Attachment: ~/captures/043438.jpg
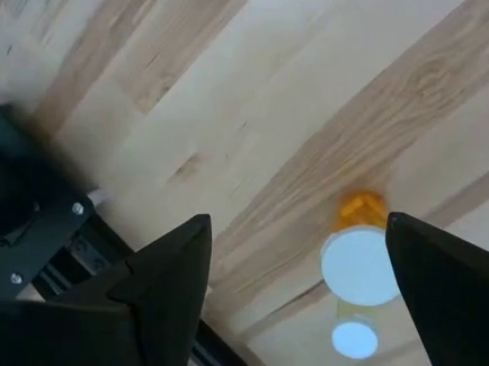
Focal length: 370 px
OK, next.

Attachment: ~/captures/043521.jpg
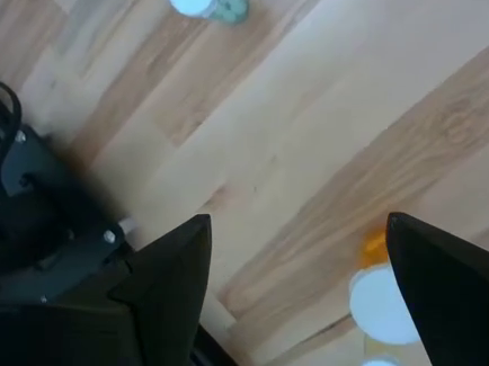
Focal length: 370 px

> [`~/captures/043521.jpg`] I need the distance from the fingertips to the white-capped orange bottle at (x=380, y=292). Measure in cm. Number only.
10.6
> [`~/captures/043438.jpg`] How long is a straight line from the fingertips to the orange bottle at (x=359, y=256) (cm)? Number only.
9.2
